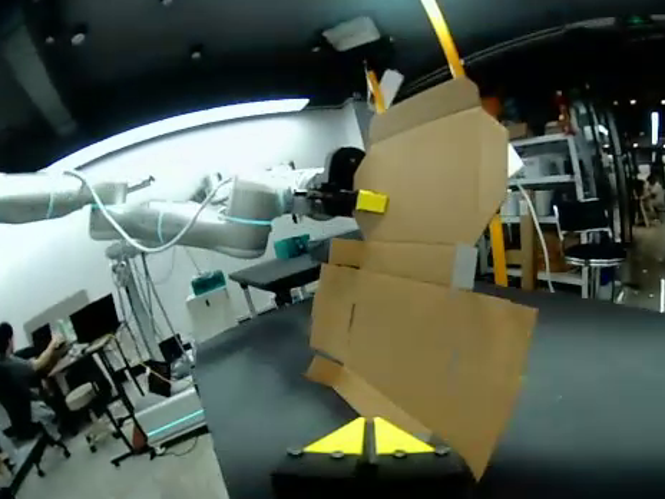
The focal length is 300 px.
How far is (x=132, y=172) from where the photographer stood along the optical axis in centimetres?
266.5

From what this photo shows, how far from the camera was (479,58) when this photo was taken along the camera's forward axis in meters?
2.519

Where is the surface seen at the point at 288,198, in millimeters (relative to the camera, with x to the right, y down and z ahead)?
(-89, -105, 605)

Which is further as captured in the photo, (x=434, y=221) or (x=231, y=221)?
(x=231, y=221)

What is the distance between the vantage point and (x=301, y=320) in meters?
0.754

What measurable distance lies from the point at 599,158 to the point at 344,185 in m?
2.315

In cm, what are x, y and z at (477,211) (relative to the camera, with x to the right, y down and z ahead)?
(12.3, -3.7, 23.6)

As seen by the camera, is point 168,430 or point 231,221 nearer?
point 231,221

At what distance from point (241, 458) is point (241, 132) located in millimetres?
3539

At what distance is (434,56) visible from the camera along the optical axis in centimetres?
283.7

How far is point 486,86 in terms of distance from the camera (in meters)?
2.631

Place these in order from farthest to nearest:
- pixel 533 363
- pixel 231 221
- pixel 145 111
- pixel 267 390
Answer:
pixel 145 111 → pixel 231 221 → pixel 267 390 → pixel 533 363

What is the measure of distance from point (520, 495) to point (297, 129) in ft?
12.776

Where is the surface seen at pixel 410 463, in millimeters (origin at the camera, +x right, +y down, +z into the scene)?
(20, 57, 64)

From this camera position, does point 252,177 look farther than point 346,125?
No

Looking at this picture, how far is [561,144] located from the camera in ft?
6.313

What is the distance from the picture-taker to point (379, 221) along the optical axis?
381 millimetres

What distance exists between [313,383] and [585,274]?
8.500ft

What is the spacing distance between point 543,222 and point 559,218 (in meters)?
1.029

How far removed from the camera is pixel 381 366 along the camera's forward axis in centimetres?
31.7

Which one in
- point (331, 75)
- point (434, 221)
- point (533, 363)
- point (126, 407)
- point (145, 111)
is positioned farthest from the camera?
point (331, 75)

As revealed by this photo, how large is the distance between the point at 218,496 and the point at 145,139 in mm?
3336

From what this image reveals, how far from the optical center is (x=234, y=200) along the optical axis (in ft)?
1.862
